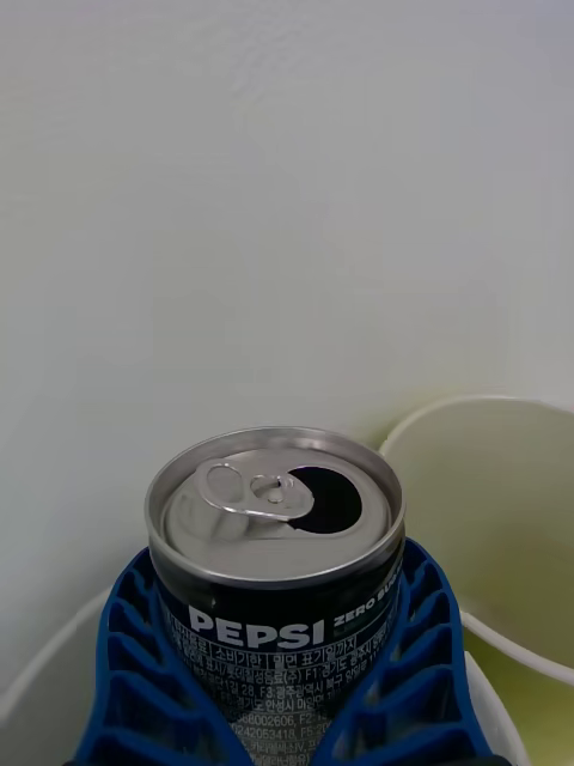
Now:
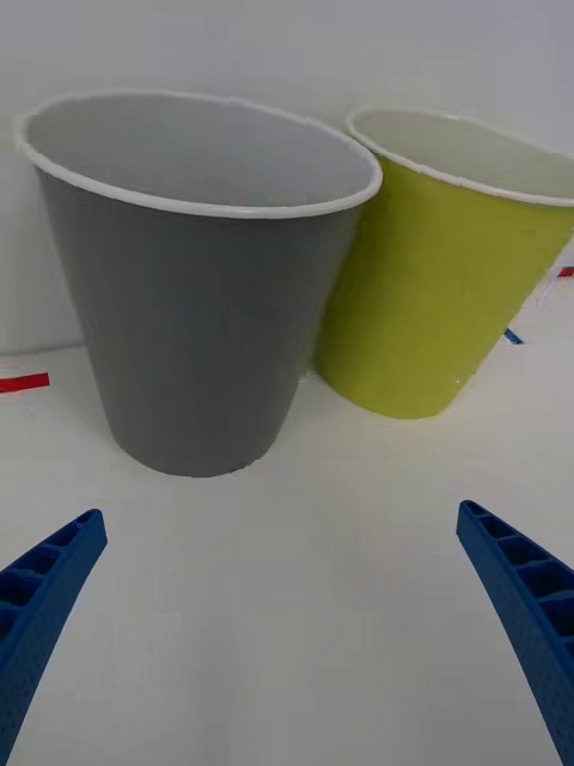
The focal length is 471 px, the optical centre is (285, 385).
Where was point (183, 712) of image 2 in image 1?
out of view
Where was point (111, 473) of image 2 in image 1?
out of view
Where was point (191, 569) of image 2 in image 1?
out of view
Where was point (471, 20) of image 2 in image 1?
[473, 299]
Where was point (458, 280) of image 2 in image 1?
out of view
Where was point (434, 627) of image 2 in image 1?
out of view
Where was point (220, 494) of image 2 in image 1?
out of view
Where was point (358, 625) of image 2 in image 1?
out of view
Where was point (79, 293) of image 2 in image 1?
out of view
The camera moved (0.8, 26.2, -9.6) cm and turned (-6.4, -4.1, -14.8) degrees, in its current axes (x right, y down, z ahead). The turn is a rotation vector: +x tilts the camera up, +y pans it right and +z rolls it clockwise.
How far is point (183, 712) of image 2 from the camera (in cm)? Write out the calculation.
Match in image 1: out of view, so can't triangulate
Depth: about 25.7 cm
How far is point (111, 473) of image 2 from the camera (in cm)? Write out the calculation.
Match in image 1: out of view, so can't triangulate
Depth: about 36.3 cm
